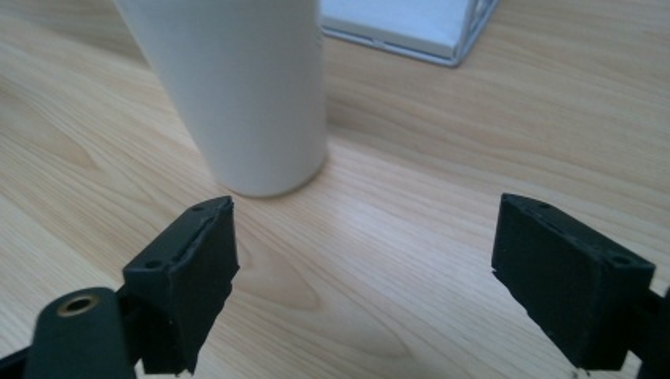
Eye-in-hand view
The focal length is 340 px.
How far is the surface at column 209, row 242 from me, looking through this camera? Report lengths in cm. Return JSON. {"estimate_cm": 7.6}
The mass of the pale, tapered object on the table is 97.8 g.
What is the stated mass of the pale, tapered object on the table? The stated mass of the object is 97.8 g.
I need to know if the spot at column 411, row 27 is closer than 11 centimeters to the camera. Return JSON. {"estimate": false}
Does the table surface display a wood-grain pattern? Yes, it does.
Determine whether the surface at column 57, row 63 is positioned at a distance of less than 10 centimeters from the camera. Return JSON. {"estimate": false}
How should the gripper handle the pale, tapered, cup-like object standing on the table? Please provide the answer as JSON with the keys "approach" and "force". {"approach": "centre the jaws on either side of its body and keep it level while lifting", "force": "gentle"}
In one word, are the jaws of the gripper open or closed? Open
